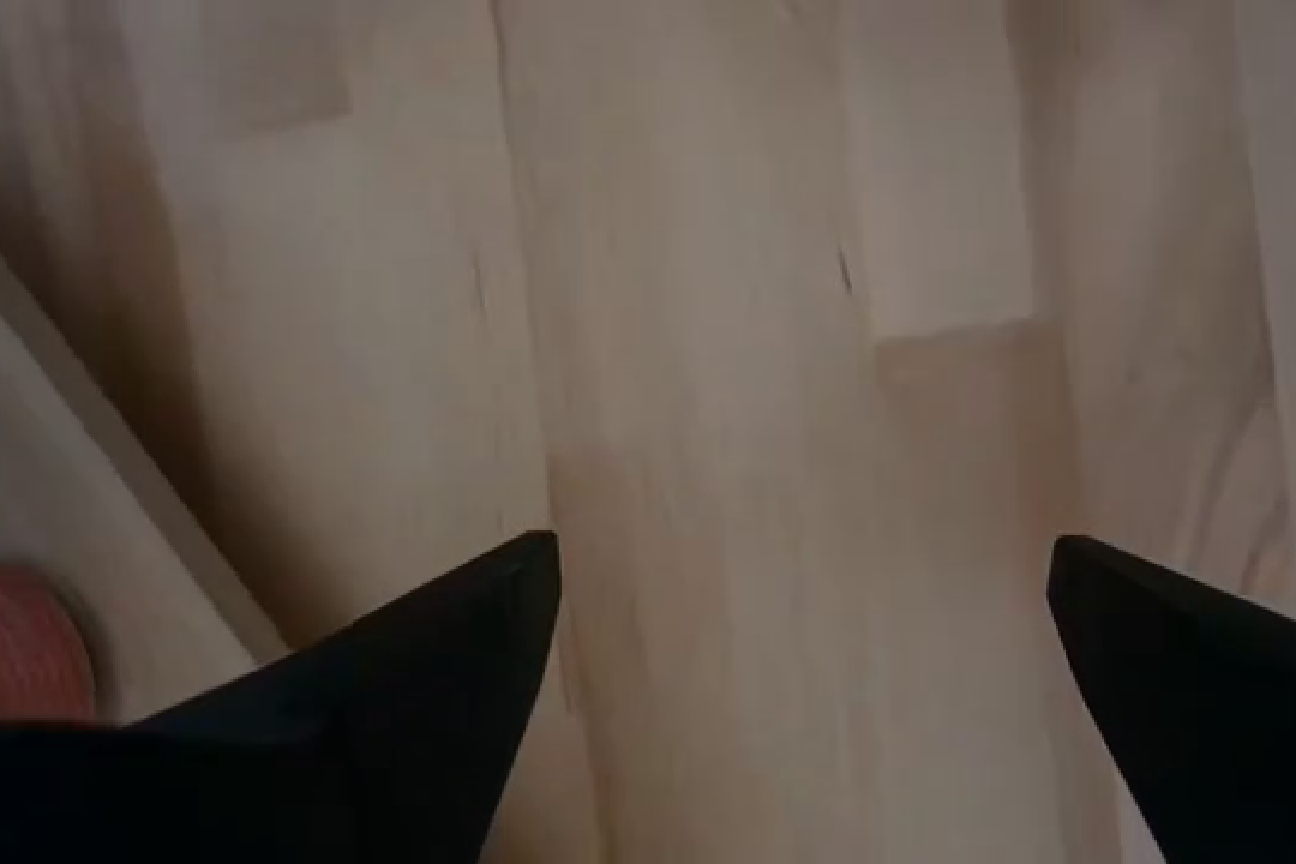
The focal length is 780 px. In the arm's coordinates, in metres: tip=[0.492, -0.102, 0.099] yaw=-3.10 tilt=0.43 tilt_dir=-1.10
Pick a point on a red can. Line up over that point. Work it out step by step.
Red can: at (13, 661)
Spot straight below the gripper: (850, 525)
Gap right in the image ≈ -0.182 m
Gap up in the image ≈ -0.027 m
Image right, in the arm's axes = (cos(yaw), sin(yaw)) = (cos(-3.10), sin(-3.10)) = (-0.999, -0.042)
Image up, in the arm's axes = (-sin(yaw), cos(yaw)) = (0.042, -0.999)
Move = gap right × image right + gap up × image up = -0.182 × (-0.999, -0.042) + (-0.027) × (0.042, -0.999) = (0.181, 0.035) m
Goal = tip + move = (0.492, -0.102) + (0.181, 0.035) = (0.673, -0.067) m
Length of the move = √(0.181² + 0.035²) = 0.184 m
Lined up to begin with (within 0.02 m)? 0.184 ≥ 0.02, so no
